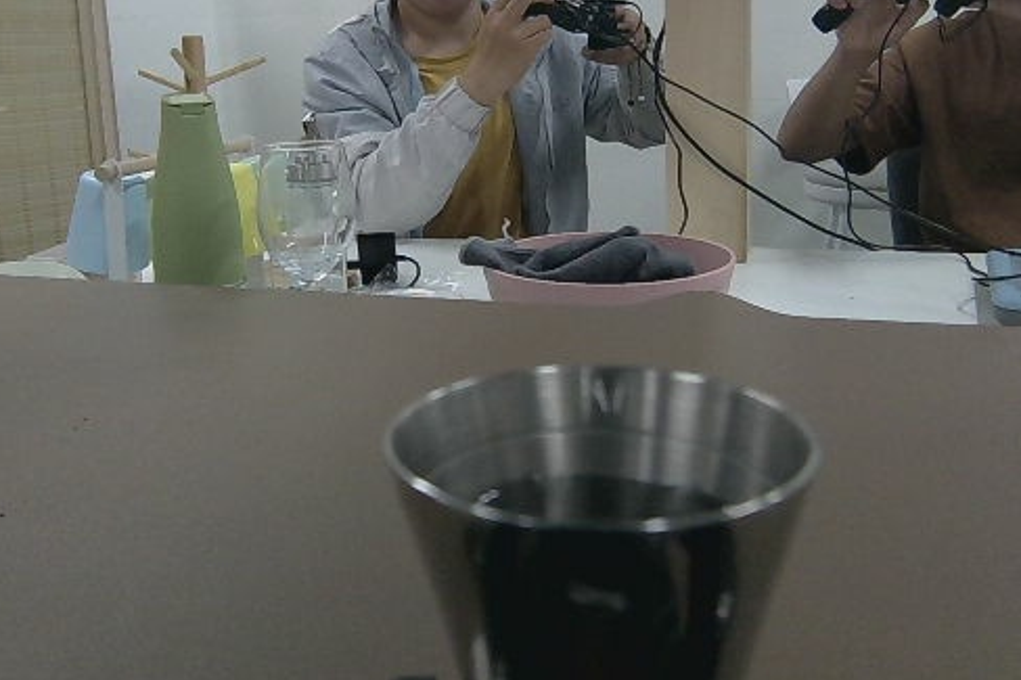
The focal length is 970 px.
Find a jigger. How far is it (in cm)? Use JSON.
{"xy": [601, 534], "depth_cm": 8.6}
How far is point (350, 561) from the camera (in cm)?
30.7
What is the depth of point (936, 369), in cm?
46.1
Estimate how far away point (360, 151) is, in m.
1.292
